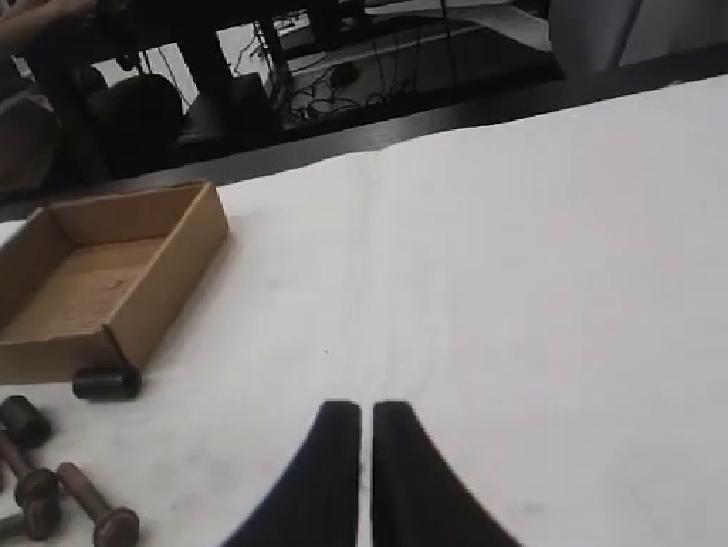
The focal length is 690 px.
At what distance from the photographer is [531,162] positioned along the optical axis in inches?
19.00

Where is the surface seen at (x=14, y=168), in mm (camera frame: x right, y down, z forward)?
(-641, -193, 1288)

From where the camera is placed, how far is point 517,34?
3.935ft

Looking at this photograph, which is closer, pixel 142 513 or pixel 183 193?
pixel 142 513

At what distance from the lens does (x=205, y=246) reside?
48.3cm

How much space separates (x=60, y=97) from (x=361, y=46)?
156.6 centimetres

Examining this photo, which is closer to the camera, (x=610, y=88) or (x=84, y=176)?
(x=610, y=88)

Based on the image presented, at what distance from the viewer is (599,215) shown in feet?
1.357

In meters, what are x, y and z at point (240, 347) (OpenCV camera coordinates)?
(-0.071, 0.042, 0.400)

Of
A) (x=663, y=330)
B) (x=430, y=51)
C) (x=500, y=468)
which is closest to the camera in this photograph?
(x=500, y=468)

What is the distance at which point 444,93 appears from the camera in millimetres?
2164

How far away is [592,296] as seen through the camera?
360 mm

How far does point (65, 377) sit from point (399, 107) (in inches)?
74.50

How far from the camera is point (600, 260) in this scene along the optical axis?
38.0 centimetres

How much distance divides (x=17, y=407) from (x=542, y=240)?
30.7 centimetres

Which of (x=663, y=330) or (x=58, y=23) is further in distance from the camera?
(x=58, y=23)

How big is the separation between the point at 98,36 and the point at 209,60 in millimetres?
577

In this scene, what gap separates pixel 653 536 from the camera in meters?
0.251

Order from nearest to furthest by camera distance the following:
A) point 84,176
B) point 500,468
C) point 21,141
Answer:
point 500,468, point 21,141, point 84,176

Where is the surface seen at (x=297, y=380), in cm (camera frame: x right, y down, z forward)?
(-3.5, 5.6, 36.6)

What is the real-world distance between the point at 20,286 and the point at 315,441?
0.474 m

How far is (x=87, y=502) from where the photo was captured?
0.326 meters

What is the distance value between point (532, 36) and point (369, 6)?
286mm
